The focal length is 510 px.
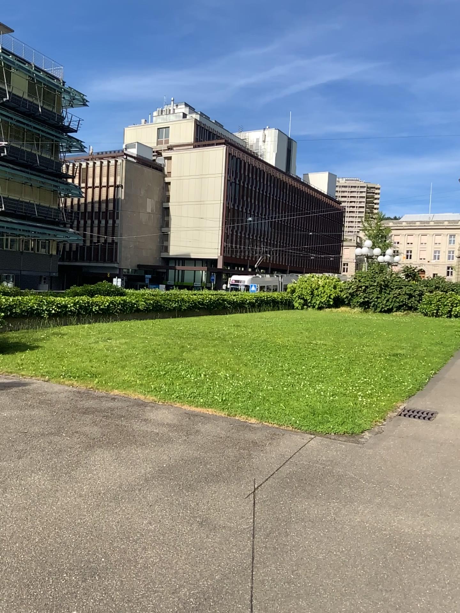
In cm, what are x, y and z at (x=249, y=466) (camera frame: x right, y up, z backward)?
(16, -132, -402)

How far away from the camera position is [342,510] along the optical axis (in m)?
3.36

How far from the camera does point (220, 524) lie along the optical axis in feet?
10.1

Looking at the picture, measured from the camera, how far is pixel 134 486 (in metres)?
3.59

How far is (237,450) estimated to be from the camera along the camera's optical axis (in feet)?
14.5

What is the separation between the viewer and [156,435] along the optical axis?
15.7ft

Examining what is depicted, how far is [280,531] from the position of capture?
3.05 m

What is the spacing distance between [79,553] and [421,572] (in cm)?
180

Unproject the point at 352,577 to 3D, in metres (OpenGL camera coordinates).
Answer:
(0.63, -1.42, -2.61)

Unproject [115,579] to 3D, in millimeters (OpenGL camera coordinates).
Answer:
(-559, -1372, -2500)

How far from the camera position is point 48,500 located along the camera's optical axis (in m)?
3.28

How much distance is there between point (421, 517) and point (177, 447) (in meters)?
2.06

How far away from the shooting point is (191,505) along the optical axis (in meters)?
3.33

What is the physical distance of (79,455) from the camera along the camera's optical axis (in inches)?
163
